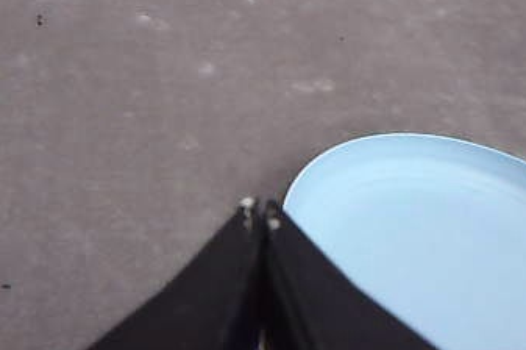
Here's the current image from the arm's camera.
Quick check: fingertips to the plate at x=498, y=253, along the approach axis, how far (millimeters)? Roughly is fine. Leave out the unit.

221

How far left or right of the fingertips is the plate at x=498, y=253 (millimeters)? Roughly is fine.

right: 127

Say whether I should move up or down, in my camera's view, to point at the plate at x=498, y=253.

down

